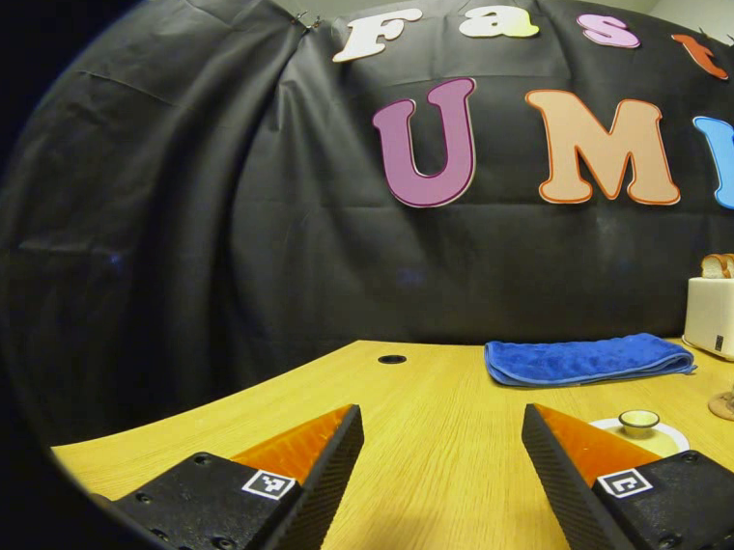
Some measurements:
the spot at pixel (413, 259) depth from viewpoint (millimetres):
679
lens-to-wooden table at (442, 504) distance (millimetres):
159
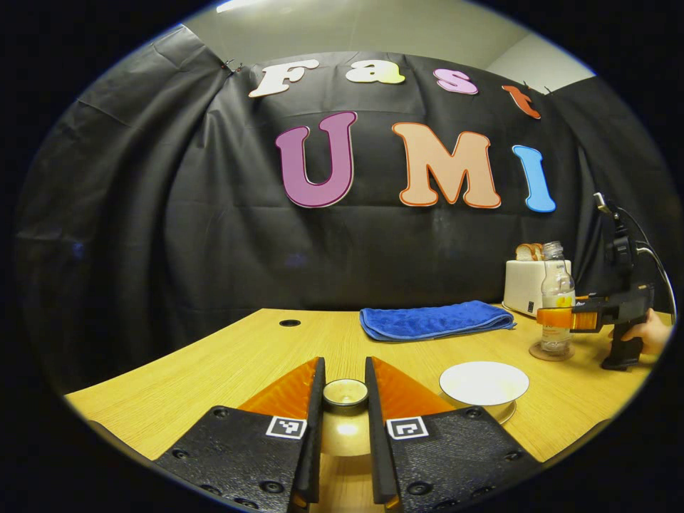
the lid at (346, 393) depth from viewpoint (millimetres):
103
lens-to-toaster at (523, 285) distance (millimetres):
477
